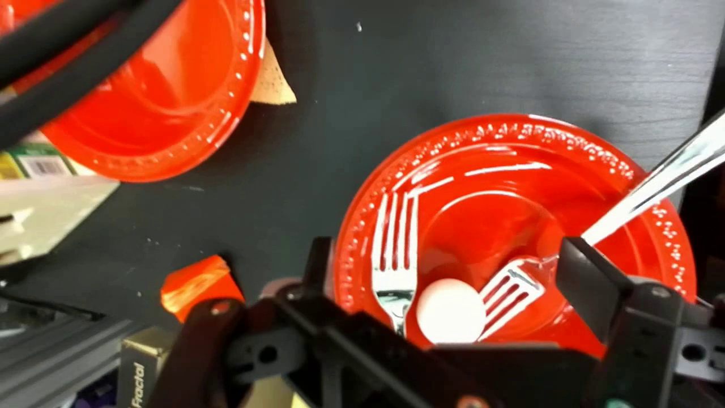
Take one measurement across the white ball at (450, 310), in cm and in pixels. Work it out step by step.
True size ≈ 3.9 cm
Opposite edges: (417, 311), (484, 310)
Size in the image = √((484 - 417)² + (311 - 310)²) = 67 px
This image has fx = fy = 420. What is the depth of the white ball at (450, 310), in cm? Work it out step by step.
Depth = focal length × true size / size in the image = 420 × 3.9 / 67 = 24.4 cm
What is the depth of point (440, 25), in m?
0.248
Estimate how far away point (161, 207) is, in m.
0.303
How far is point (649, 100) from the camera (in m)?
0.231
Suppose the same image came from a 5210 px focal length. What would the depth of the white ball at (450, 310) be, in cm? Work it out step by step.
Depth = focal length × true size / size in the image = 5210 × 3.9 / 67 = 303.3 cm
